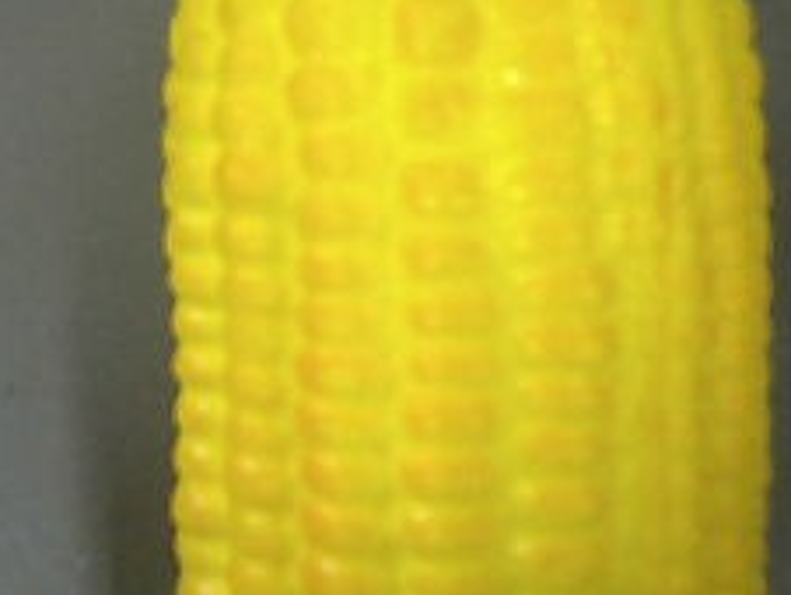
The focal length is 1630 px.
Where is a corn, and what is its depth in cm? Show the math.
Pixel: (467, 138)
Endpoints: (180, 376), (764, 376)
Size in the image = 764 − 180 = 584 px
Physical size ≈ 4.8 cm
Distance = focal length × physical size ÷ size in the image = 1630 × 4.8 ÷ 584 = 13.4 cm
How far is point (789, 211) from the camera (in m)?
0.166
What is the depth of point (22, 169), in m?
0.164
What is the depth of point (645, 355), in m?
0.125
